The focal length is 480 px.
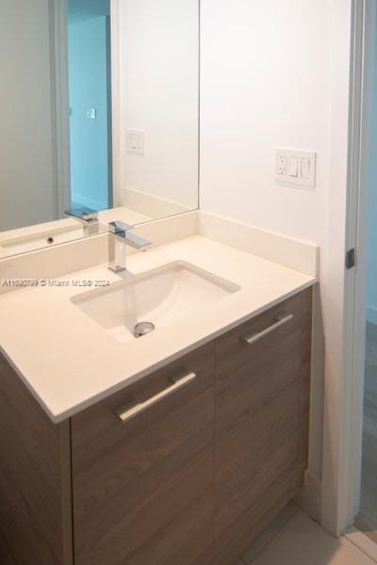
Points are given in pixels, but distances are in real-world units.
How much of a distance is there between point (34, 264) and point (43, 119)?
408mm

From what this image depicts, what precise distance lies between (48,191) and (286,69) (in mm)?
782

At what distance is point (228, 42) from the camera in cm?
157

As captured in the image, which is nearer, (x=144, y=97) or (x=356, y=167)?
(x=356, y=167)

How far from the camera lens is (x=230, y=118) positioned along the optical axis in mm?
1625

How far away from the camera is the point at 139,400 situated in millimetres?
1001

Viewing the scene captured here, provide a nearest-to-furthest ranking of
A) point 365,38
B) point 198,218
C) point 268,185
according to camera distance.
point 365,38 → point 268,185 → point 198,218

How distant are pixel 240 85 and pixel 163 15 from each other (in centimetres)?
43

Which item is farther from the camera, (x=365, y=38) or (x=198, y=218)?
(x=198, y=218)

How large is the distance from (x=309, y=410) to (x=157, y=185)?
95cm

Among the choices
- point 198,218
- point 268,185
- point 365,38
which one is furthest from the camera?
point 198,218

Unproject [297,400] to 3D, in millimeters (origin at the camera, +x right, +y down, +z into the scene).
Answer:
(343, 373, 1525)

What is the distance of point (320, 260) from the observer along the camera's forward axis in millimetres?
1452

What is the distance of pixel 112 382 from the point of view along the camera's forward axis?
941 mm

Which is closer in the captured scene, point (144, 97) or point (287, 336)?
point (287, 336)

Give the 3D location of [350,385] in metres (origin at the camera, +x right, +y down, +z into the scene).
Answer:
(0.51, 0.33, 1.53)

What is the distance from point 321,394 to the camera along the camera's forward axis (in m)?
1.55

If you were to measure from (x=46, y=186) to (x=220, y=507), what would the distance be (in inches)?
39.9

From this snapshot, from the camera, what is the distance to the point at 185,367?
1.10m

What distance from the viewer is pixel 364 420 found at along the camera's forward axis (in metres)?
2.12

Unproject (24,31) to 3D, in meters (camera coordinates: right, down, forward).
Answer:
(-0.43, -0.66, 1.26)

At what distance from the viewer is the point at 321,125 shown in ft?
4.46

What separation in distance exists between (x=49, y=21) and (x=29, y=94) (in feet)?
0.69
